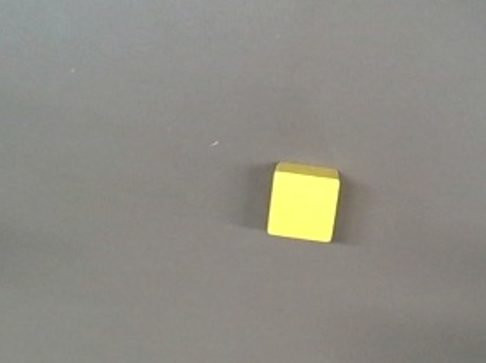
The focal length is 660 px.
Would the yellow block near [304, 191] make it through a 7 centimetres-wide passage? True or false?
Answer:
true
Tell me the distance between the camera and the yellow block near [304, 191]. Measure in centimetres. Round it. Write numbers in words.
Answer:
fifty centimetres
